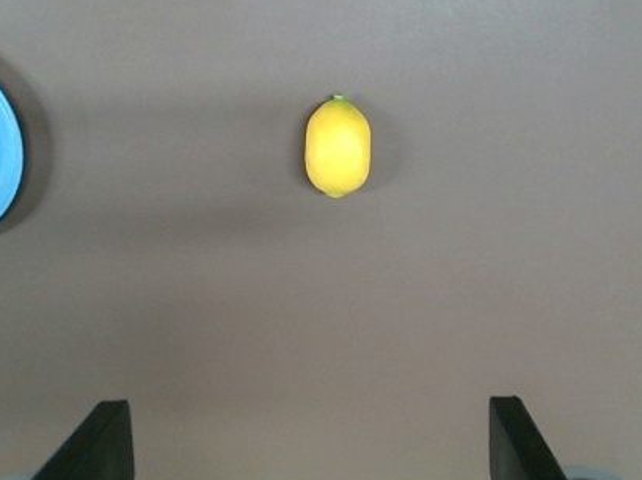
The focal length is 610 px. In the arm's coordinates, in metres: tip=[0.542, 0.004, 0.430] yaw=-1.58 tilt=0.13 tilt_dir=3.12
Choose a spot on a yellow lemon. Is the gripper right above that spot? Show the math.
Yellow lemon: at (336, 156)
Spot straight below the gripper: (335, 150)
Error right in the picture ≈ 0.001 m
Error up in the picture ≈ -0.005 m
Picture right, in the arm's axes = (cos(yaw), sin(yaw)) = (cos(-1.58), sin(-1.58)) = (-0.009, -1.000)
Picture up, in the arm's axes = (-sin(yaw), cos(yaw)) = (1.000, -0.009)
Move = error right · picture right + error up · picture up = 0.001 · (-0.009, -1.000) + (-0.005) · (1.000, -0.009) = (-0.005, -0.001) m
Target = tip + move = (0.542, 0.004) + (-0.005, -0.001) = (0.537, 0.003) m
Length of the move = √((-0.005)² + (-0.001)²) = 0.005 m
Lined up (within 0.02 m)? 0.005 < 0.02, so yes
